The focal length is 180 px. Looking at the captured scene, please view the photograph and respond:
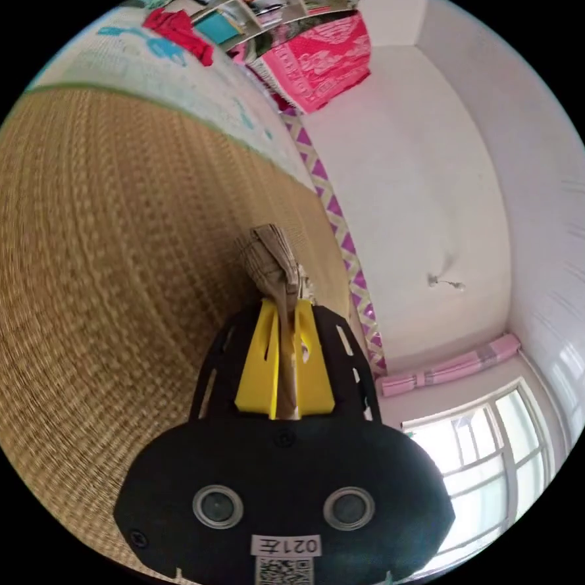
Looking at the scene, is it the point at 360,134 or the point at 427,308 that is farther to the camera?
the point at 427,308

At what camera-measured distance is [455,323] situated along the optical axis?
6.467 ft

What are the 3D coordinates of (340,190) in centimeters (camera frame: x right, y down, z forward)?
(52.3, -110.8, 180.3)

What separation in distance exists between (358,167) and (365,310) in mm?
1702

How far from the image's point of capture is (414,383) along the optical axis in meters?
2.076

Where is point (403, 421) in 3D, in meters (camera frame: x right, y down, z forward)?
(1.436, 1.646, 1.771)

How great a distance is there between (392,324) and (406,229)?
1229 millimetres

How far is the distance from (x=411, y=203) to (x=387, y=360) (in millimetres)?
2154

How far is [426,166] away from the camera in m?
1.416

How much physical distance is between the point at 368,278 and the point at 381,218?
27.93 inches

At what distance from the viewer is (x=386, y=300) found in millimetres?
2159

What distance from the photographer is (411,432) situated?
65.23 inches

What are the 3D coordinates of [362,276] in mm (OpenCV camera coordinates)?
(837, -199, 2130)

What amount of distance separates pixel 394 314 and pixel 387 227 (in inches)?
43.83

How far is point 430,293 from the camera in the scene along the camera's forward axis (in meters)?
1.959

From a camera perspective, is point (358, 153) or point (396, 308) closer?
point (358, 153)

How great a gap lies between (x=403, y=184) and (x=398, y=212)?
1.044 feet

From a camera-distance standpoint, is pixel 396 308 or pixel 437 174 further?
pixel 396 308

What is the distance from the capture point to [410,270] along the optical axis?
1.940 metres

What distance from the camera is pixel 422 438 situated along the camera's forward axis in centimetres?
151.8

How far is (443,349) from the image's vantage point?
214.4 cm
